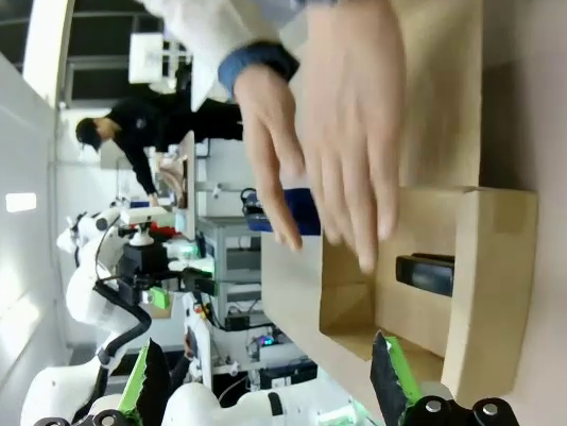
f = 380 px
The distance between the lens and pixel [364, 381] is 0.53 meters.
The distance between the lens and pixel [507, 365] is 0.28 meters.
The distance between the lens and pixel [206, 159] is 5.16 meters.
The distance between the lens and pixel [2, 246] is 2.93 meters.
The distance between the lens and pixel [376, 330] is 0.48 meters.
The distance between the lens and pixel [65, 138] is 5.01 meters.
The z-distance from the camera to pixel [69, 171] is 5.06 meters.
